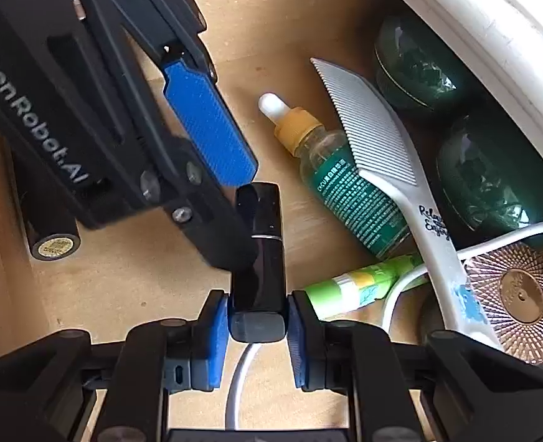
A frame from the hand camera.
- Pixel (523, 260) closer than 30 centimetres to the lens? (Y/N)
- Y
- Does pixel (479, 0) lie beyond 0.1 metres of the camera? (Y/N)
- Y
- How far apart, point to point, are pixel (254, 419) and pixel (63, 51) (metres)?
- The distance is about 0.156 metres.
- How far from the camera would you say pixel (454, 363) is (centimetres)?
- Roughly 7.7 centimetres.
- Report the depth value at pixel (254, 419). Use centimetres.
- Estimated at 18.1 centimetres.
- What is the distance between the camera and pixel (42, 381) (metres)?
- It's about 0.067 metres away.
